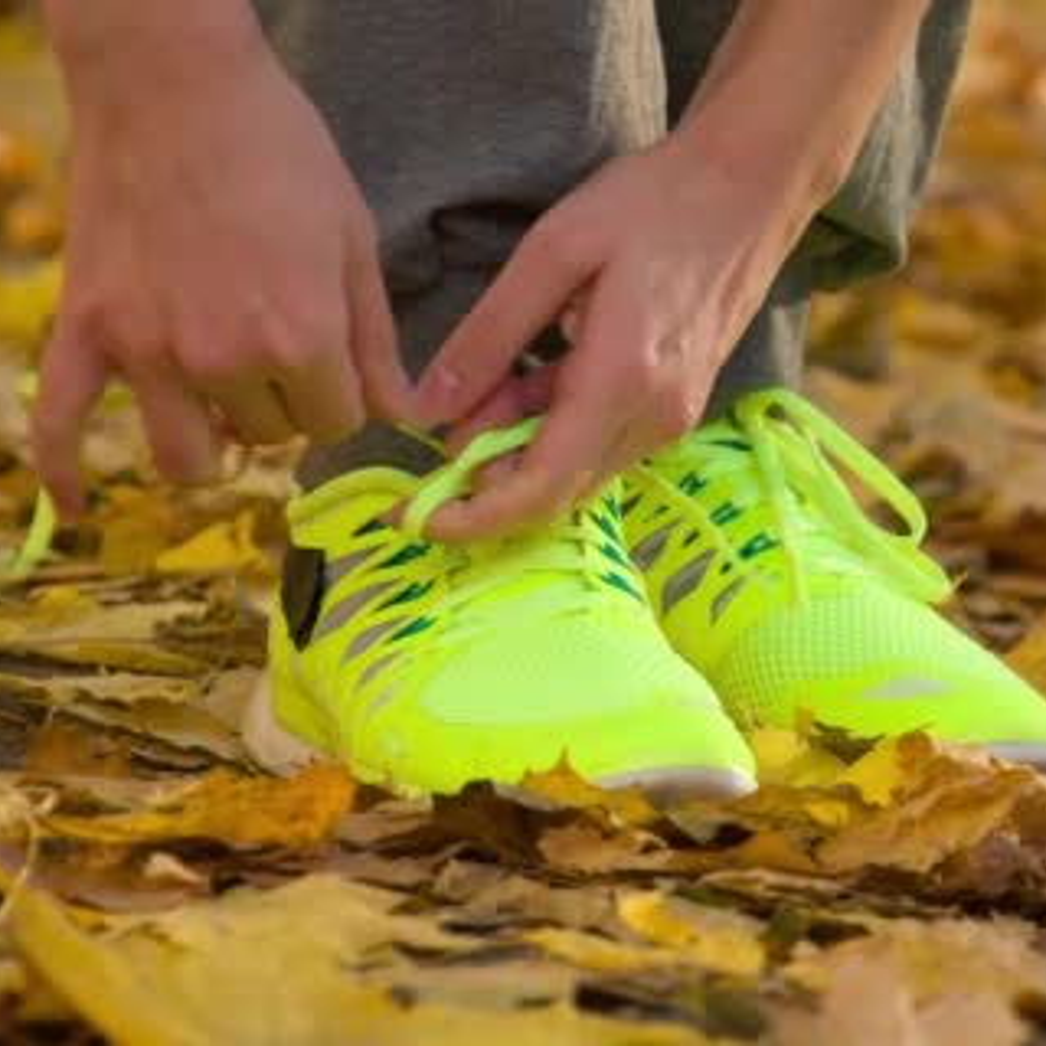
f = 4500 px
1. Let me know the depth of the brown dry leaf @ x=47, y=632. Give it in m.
1.77 metres
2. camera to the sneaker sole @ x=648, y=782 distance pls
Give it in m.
1.50 metres
